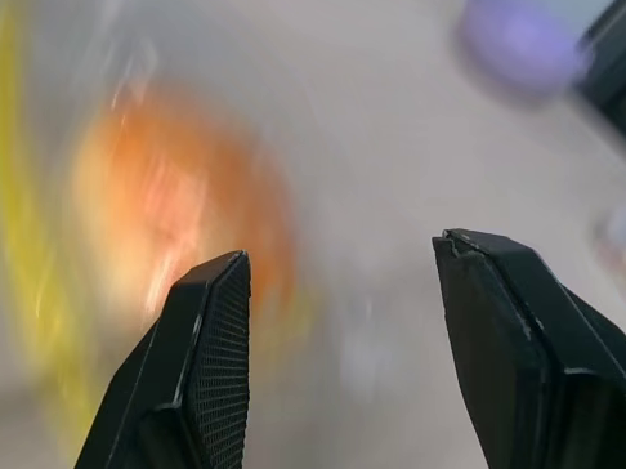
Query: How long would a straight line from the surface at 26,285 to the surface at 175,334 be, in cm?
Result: roughly 13 centimeters
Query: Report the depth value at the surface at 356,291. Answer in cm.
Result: roughly 22 centimeters
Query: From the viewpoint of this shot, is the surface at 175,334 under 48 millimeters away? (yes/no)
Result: no
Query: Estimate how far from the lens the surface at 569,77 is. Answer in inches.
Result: roughly 18 inches
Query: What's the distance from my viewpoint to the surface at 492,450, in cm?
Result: roughly 7 centimeters
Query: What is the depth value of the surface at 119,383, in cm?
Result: roughly 7 centimeters
